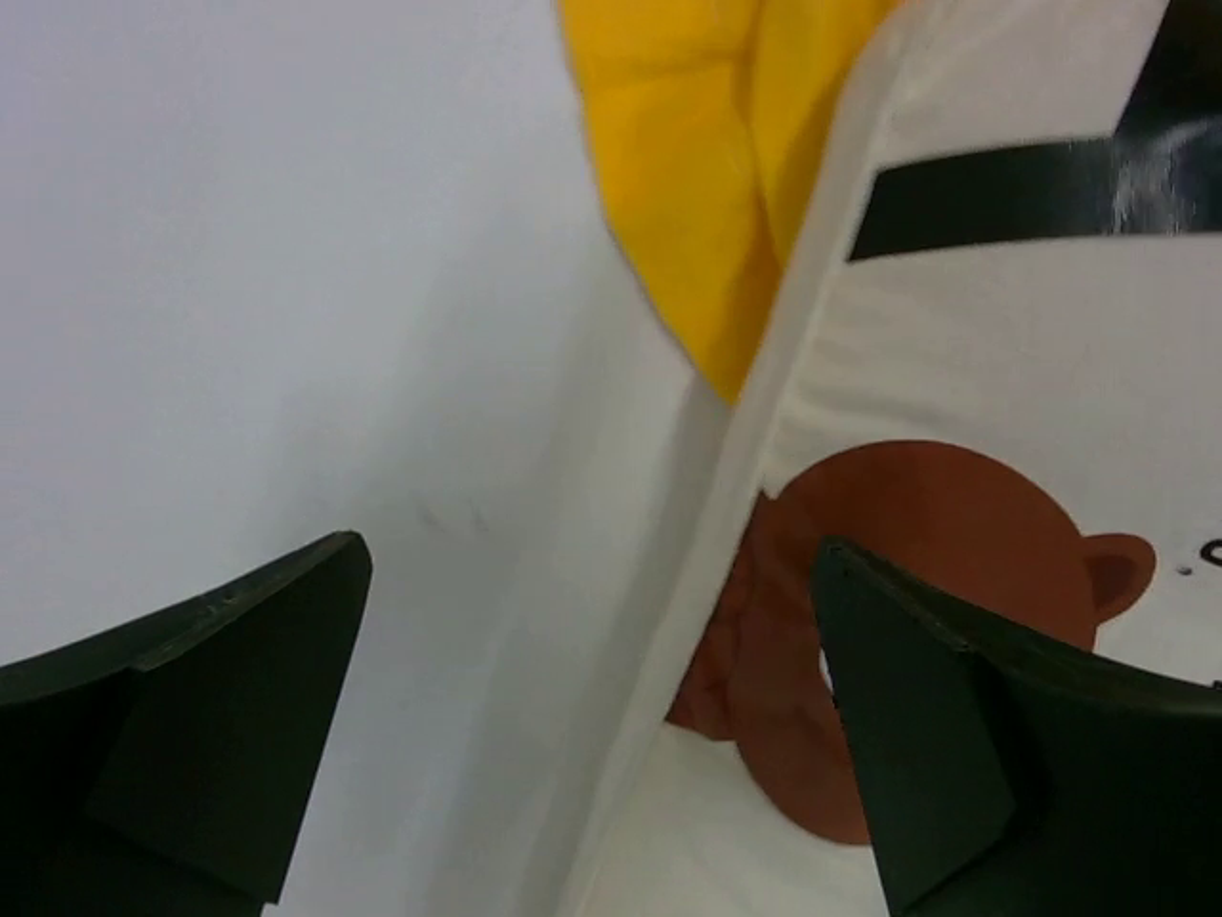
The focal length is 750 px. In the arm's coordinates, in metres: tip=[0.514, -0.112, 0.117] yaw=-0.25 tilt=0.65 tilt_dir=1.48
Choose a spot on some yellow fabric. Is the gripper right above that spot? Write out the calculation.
Yellow fabric: at (705, 153)
Where the gripper would land: (631, 453)
Error right in the picture ≈ 0.021 m
Error up in the picture ≈ 0.087 m
Picture right, in the arm's axes = (cos(yaw), sin(yaw)) = (cos(-0.25), sin(-0.25)) = (0.969, -0.247)
Picture up, in the arm's axes = (-sin(yaw), cos(yaw)) = (0.247, 0.969)
Move = error right * picture right + error up * picture up = 0.021 * (0.969, -0.247) + 0.087 * (0.247, 0.969) = (0.042, 0.079) m
Goal = tip + move = (0.514, -0.112) + (0.042, 0.079) = (0.556, -0.033) m
Length of the move = sqrt(0.042^2 + 0.079^2) = 0.089 m
Lined up (within 0.02 m)? 0.089 >= 0.02, so no
